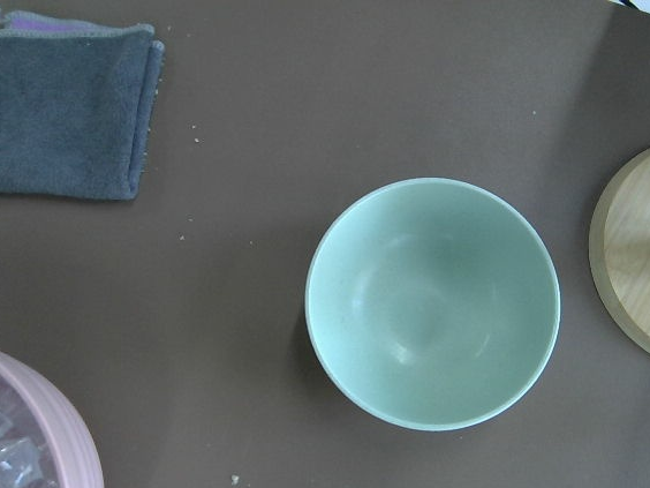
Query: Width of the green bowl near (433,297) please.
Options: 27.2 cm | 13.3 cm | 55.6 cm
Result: 13.3 cm
